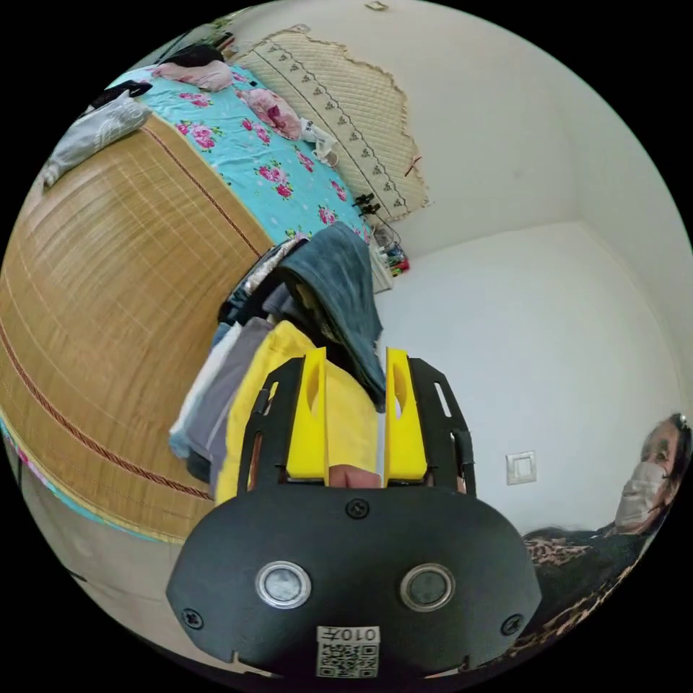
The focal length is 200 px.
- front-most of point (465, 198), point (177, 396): point (177, 396)
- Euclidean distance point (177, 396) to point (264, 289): 30 cm
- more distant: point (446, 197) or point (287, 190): point (446, 197)
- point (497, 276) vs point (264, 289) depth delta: 104 cm
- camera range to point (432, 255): 202 cm
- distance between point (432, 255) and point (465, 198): 75 cm
